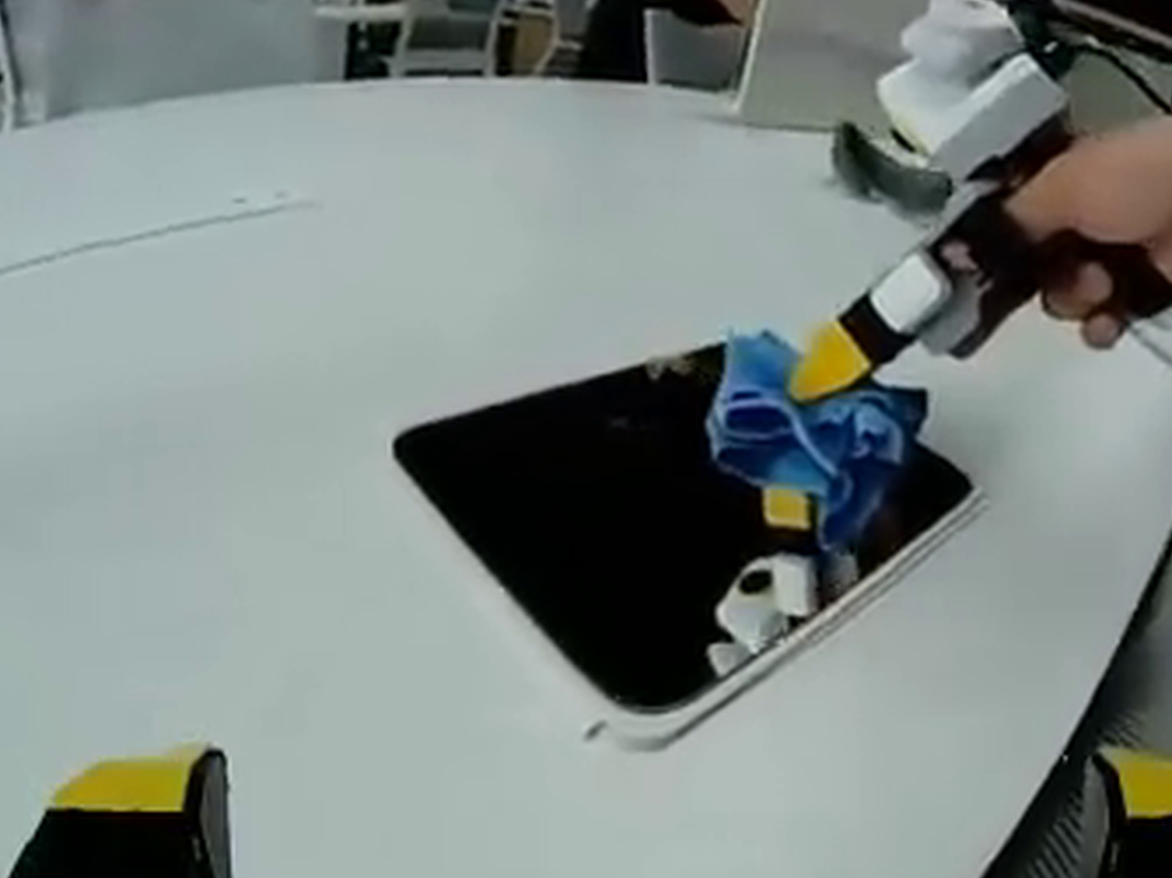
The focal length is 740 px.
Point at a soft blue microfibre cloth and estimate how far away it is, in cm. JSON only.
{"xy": [837, 449], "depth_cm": 32.1}
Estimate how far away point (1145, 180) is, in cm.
22.2
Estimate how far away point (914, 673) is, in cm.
25.6
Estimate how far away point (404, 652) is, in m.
0.229
